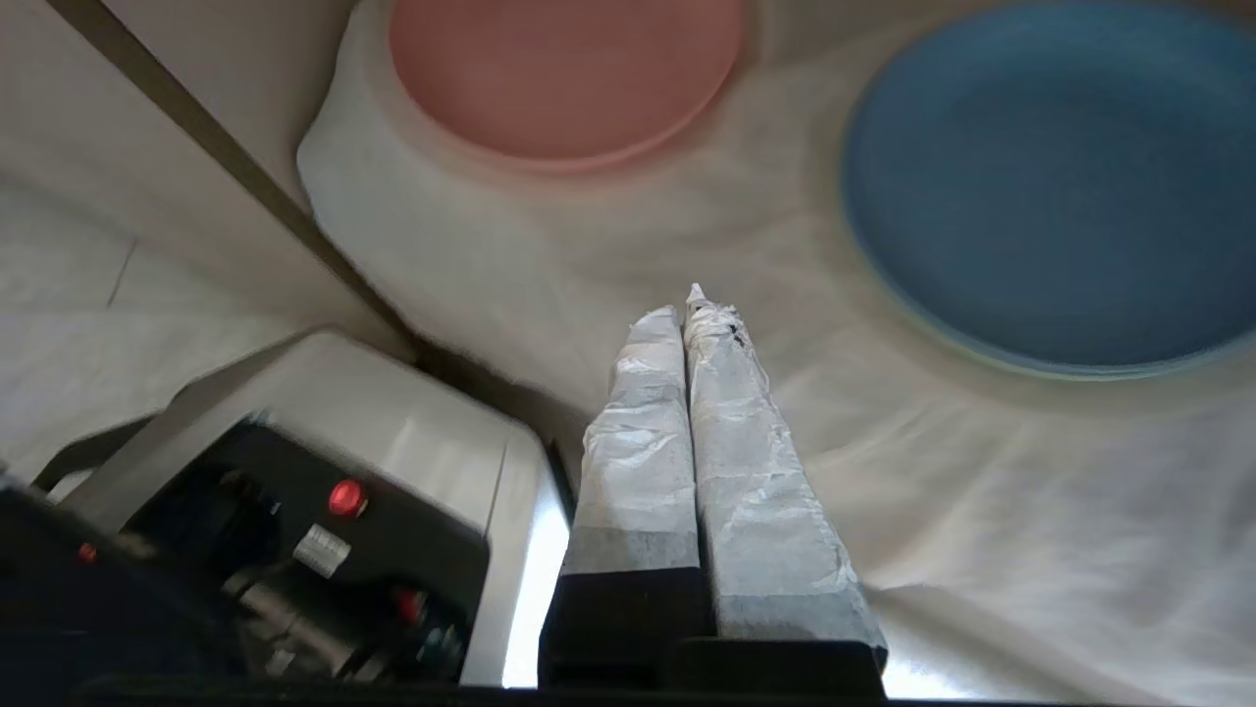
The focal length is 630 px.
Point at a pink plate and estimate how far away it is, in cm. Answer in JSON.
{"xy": [564, 81], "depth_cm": 36.3}
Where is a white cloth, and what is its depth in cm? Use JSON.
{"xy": [1044, 497], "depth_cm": 29.5}
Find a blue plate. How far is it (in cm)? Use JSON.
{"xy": [1048, 158], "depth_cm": 29.5}
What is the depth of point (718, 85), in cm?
34.3
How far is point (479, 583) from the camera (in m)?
0.504
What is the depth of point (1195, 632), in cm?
27.4
